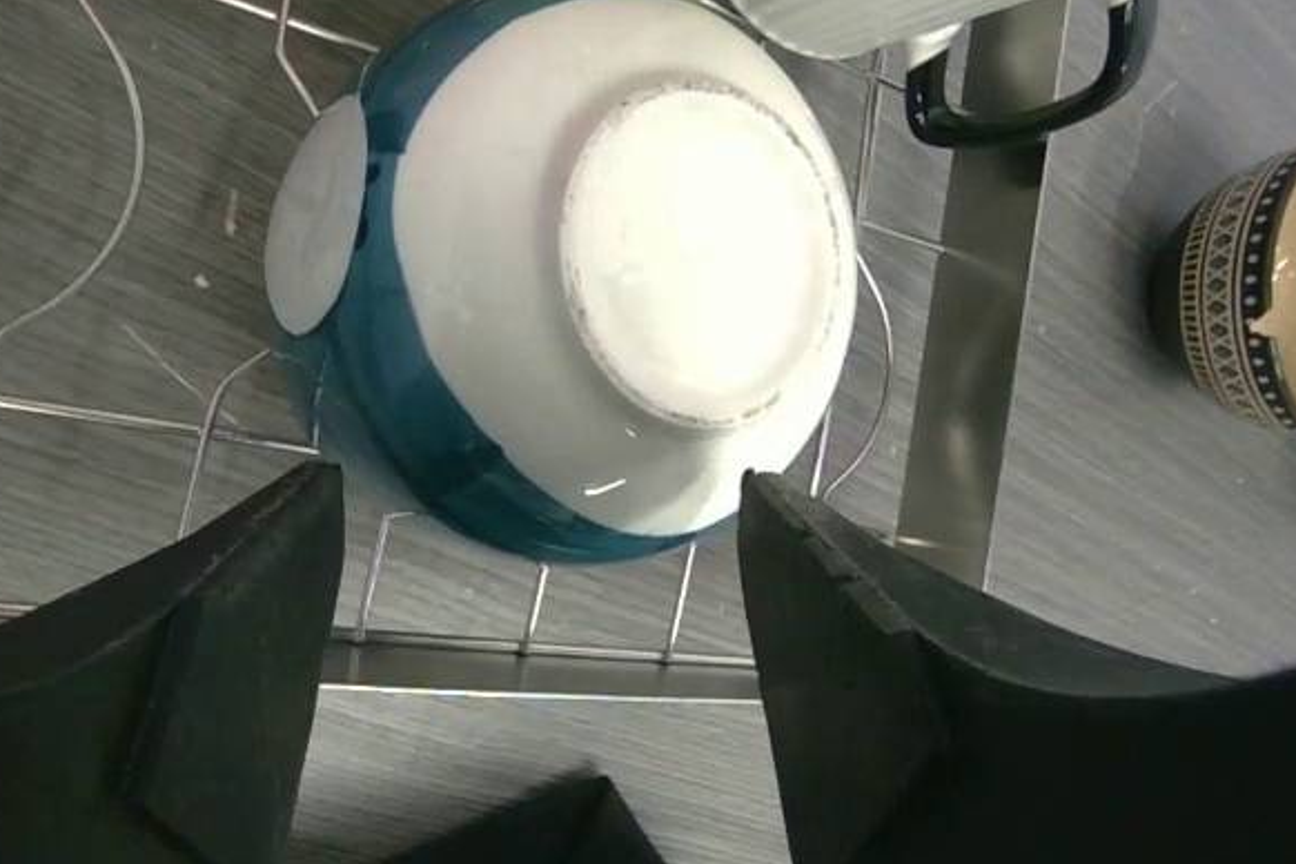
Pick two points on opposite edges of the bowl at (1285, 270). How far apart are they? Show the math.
Physical size ≈ 9.8 cm
Opposite edges: (1283, 154), (1283, 428)
Size in the image = 428 − 154 = 274 px
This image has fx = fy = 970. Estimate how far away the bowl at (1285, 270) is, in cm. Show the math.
Distance = focal length × physical size / size in the image = 970 × 9.8 / 274 = 34.7 cm
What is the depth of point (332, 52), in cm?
23.5
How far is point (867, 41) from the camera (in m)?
0.23
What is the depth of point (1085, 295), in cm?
37.3
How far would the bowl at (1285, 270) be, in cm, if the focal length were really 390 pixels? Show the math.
Distance = focal length × physical size / size in the image = 390 × 9.8 / 274 = 13.9 cm
